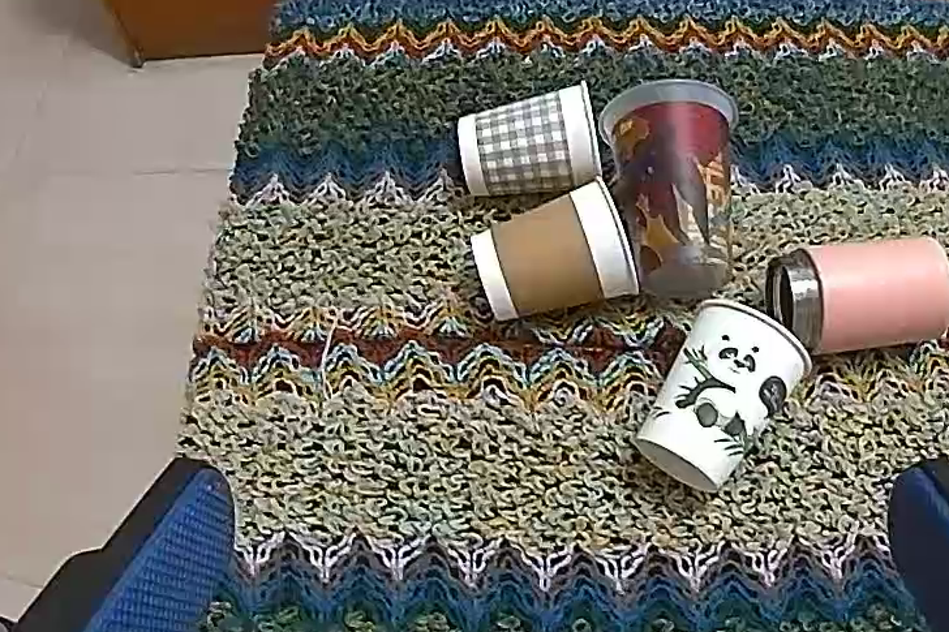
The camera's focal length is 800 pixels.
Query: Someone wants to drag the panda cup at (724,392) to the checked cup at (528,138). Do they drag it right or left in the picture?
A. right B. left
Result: B
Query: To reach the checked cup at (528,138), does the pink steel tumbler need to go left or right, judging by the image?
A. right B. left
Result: B
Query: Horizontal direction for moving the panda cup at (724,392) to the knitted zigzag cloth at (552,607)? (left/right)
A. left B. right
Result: A
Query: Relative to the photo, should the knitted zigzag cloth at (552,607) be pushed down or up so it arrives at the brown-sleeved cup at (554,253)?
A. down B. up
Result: B
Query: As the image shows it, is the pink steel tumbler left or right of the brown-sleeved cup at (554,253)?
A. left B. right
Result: B
